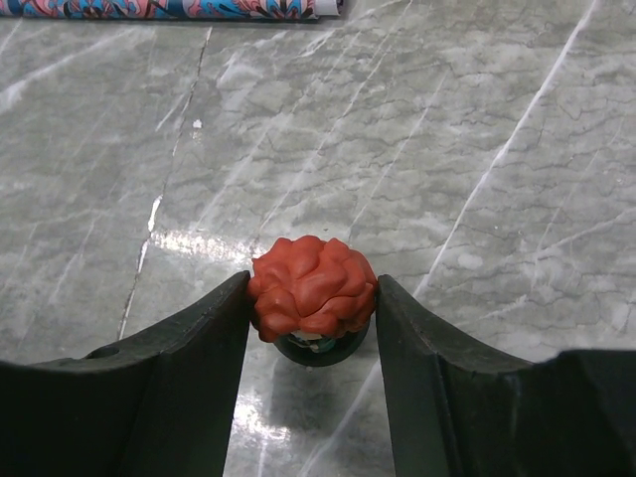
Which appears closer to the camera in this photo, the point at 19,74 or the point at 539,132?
the point at 539,132

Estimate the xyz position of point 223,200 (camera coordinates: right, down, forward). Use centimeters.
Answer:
(-5.0, -1.8, 19.2)

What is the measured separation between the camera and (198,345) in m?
0.086

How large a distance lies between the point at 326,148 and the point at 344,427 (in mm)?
126

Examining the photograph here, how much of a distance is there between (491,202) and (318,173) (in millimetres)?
80

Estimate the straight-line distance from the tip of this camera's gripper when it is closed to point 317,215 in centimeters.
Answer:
4.4

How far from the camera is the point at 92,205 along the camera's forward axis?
20.2 centimetres

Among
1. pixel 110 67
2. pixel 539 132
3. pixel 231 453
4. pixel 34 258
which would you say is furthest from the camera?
pixel 110 67

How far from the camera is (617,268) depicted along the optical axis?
0.159 metres

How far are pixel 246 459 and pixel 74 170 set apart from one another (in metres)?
0.189

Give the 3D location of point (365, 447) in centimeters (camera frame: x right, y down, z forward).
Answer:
(0.7, 3.8, 6.9)

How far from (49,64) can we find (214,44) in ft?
0.338

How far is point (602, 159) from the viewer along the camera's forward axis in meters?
0.170

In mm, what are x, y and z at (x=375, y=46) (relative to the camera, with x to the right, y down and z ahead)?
(25, -98, 200)

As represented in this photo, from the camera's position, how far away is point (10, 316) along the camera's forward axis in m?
0.194

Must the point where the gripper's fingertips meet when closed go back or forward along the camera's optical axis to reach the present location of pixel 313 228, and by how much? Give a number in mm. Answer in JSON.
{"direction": "forward", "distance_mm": 33}

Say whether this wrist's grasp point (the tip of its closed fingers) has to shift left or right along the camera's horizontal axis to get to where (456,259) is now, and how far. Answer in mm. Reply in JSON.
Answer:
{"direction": "right", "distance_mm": 62}

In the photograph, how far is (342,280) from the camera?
0.397 ft

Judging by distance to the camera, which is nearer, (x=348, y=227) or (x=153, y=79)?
(x=348, y=227)

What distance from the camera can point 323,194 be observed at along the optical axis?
0.608ft

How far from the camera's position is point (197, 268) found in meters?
0.185

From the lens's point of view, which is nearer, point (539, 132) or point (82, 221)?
point (539, 132)

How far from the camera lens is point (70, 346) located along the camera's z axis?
186 mm

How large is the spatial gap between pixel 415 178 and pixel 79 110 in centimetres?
19.0

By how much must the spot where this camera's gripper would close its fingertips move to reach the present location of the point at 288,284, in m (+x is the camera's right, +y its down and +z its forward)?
(-0.006, -0.004, -0.028)

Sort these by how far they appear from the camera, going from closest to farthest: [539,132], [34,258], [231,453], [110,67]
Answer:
[231,453] < [539,132] < [34,258] < [110,67]

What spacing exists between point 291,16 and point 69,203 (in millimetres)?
153
